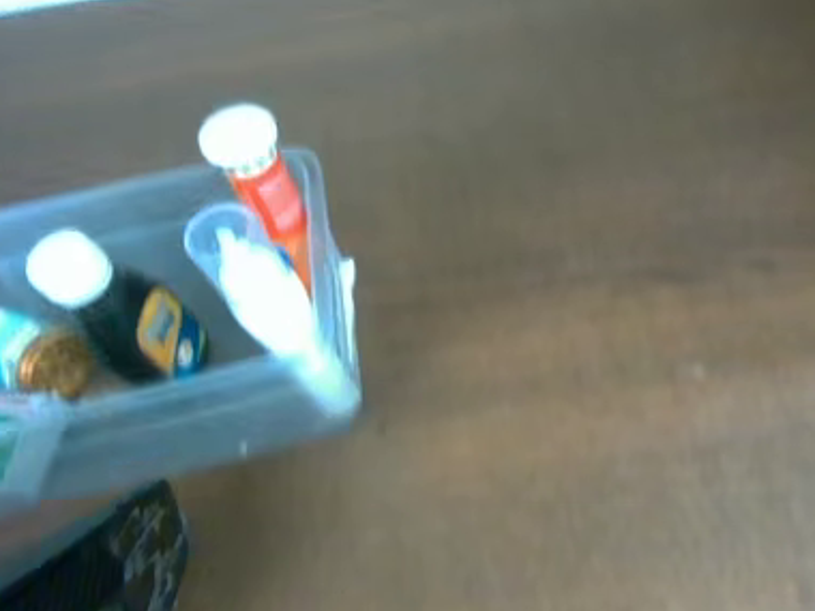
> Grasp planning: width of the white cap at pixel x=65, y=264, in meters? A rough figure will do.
0.04
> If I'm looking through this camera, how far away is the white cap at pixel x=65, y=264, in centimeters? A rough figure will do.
32
